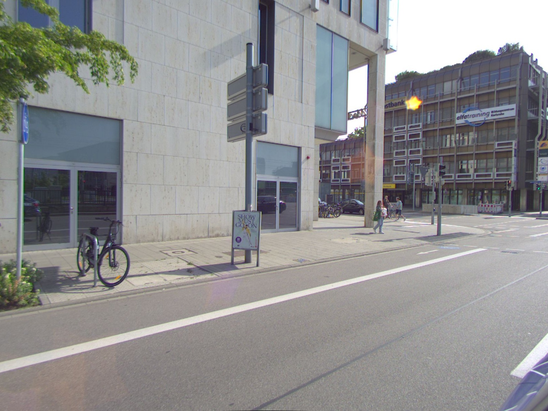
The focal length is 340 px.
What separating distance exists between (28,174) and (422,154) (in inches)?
2176

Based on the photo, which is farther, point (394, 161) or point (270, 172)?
point (394, 161)

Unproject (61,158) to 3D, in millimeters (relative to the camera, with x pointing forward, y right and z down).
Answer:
(8933, -5661, -1192)

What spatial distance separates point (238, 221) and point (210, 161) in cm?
442

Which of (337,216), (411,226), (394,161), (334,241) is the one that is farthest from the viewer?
(394,161)

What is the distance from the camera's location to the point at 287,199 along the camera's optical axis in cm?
1527

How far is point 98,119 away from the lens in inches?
375

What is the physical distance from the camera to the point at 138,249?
914 cm

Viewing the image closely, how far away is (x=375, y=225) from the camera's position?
15739mm

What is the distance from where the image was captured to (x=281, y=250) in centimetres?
998

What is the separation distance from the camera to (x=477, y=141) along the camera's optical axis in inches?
1915

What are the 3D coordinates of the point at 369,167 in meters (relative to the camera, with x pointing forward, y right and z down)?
(18.91, 5.26, -2.03)

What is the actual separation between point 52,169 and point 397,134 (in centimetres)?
5768

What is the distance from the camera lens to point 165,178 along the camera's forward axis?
10756mm

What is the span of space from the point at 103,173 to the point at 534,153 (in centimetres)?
5560

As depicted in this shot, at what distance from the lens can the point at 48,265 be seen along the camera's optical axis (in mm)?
7121

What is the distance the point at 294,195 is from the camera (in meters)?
15.0

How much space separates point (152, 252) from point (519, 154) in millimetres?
50626

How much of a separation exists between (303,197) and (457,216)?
19.7m

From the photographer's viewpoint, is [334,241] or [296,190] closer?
[334,241]

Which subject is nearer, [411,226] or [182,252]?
[182,252]

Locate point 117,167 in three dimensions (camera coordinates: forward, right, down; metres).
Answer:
(9.88, -4.58, -1.07)

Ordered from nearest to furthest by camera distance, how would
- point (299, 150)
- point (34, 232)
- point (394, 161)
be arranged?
point (34, 232)
point (299, 150)
point (394, 161)
